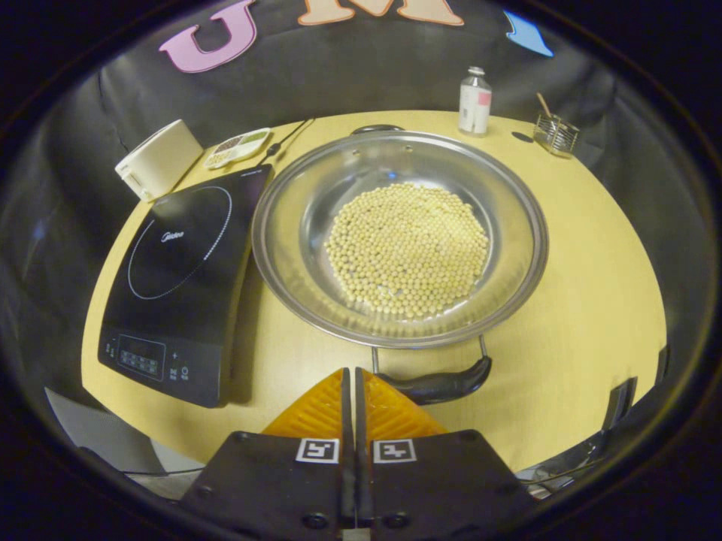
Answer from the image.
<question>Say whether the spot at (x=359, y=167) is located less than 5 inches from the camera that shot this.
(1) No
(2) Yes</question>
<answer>1</answer>
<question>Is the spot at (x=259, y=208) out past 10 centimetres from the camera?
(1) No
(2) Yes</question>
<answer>2</answer>
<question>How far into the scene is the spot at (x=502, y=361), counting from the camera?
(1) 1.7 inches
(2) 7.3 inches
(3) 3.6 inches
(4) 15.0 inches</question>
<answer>2</answer>
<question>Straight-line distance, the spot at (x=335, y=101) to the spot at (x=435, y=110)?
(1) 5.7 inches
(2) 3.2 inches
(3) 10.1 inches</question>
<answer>3</answer>
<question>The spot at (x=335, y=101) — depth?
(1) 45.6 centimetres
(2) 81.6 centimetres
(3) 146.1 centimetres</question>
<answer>1</answer>
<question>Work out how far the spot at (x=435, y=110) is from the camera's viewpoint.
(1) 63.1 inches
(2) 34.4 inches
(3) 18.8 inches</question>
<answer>3</answer>
